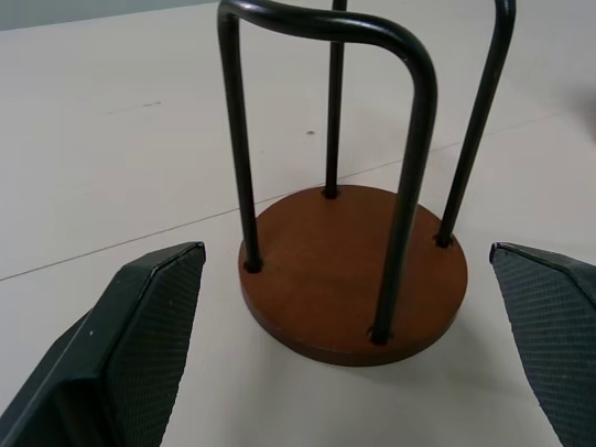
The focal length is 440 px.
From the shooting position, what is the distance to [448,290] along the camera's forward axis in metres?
0.191

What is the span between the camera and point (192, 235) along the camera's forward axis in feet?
0.787

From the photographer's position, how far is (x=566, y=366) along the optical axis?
74 millimetres

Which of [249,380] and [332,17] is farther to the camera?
[249,380]

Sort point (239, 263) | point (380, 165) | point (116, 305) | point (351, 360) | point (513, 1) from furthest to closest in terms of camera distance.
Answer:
point (380, 165) → point (239, 263) → point (351, 360) → point (513, 1) → point (116, 305)

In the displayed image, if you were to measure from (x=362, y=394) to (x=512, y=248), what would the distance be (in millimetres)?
96

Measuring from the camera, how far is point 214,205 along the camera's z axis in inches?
10.14

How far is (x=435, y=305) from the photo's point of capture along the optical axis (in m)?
0.185

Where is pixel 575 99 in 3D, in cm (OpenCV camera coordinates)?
(22.0, -9.8, 33.7)

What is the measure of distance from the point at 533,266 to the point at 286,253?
13.6 centimetres

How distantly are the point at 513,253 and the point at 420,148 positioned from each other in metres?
0.036

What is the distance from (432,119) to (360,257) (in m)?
0.108

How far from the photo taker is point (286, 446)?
0.150 metres

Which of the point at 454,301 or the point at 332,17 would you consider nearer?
the point at 332,17

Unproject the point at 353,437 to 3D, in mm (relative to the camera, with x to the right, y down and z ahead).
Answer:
(20, 76, 152)

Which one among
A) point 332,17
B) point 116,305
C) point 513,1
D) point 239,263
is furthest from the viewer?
point 239,263

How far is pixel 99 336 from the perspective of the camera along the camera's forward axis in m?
0.063

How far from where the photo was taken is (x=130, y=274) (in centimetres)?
7.7

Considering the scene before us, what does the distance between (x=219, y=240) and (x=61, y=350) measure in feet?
0.566

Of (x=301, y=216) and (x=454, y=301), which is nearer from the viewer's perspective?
(x=454, y=301)

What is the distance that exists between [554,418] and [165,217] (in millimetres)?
217

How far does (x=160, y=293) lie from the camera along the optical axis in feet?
0.248

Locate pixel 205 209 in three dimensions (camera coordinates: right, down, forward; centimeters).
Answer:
(-5.4, -0.8, 25.5)
